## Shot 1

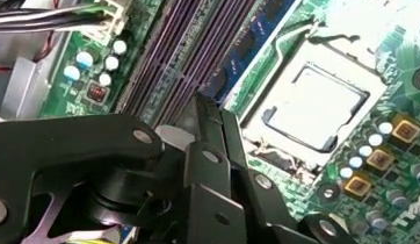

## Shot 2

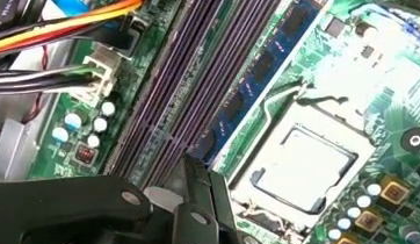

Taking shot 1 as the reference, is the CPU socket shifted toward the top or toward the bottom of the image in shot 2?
Toward the bottom

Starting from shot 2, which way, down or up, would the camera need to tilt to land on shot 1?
Down

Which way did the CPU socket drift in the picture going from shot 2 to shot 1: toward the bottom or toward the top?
Toward the top

